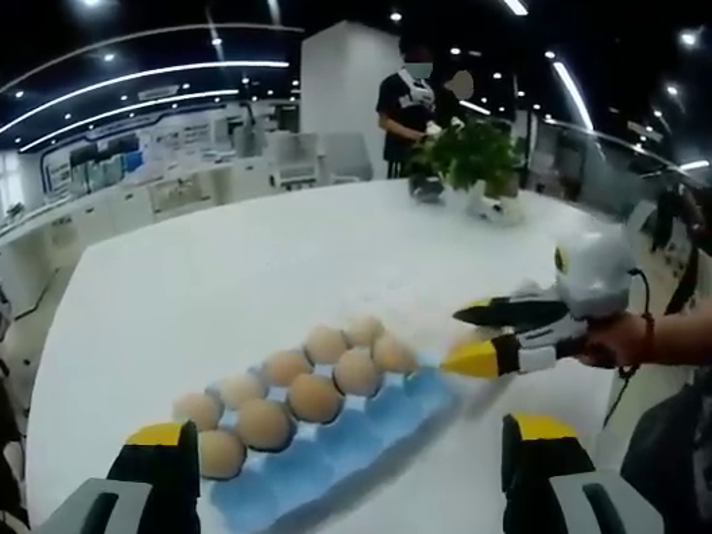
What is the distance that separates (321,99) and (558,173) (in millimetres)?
4525

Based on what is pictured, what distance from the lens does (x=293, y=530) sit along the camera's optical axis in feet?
0.47

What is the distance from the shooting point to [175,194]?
232.8 cm

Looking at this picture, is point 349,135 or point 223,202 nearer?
point 349,135

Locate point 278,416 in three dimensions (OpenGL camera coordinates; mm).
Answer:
(-60, -115, -196)

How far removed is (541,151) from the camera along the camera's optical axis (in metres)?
4.49

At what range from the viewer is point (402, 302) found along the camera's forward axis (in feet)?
1.27

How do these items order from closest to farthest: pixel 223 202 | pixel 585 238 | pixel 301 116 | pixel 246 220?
1. pixel 585 238
2. pixel 246 220
3. pixel 223 202
4. pixel 301 116

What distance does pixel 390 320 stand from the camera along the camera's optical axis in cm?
34.7

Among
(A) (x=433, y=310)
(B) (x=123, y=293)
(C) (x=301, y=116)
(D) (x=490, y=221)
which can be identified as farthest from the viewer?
(C) (x=301, y=116)

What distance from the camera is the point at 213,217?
0.84 meters

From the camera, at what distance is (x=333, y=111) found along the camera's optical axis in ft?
10.91

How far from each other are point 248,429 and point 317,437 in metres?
0.05

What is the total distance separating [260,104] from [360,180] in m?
4.41

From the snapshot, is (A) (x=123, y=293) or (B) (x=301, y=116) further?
(B) (x=301, y=116)

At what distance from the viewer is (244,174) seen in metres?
2.51

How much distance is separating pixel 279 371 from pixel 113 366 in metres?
0.26

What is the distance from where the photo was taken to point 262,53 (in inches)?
154.94

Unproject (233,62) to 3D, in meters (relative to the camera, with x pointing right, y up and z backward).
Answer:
(-2.168, 3.823, -3.935)

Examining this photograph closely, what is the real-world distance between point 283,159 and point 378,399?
9.793ft

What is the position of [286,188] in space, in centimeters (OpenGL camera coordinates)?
(-70.5, 81.8, -281.3)

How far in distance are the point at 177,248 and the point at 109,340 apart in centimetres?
35.6
